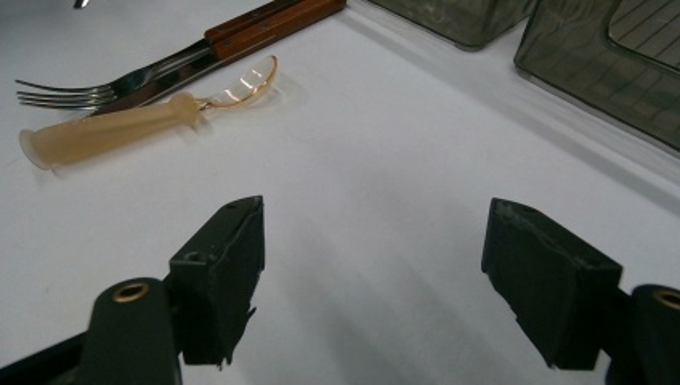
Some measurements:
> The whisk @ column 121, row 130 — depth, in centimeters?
~17.4cm
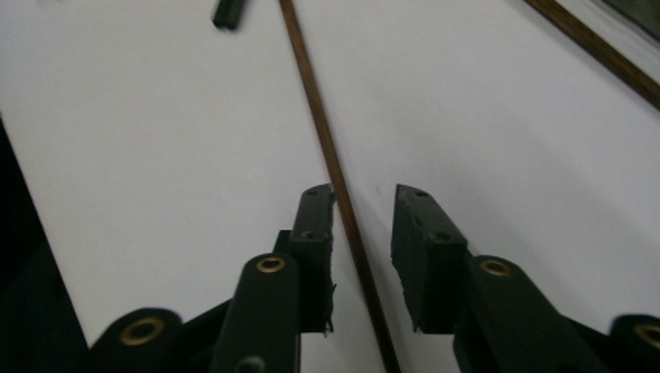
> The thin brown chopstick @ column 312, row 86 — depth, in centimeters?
~15.2cm
